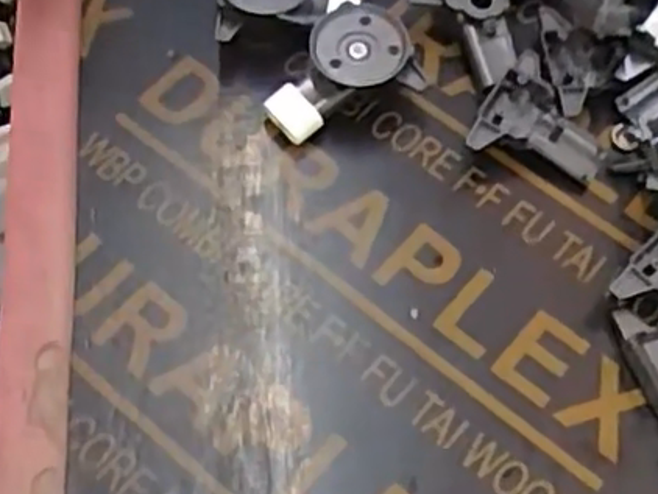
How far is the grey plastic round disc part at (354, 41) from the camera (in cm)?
39.9
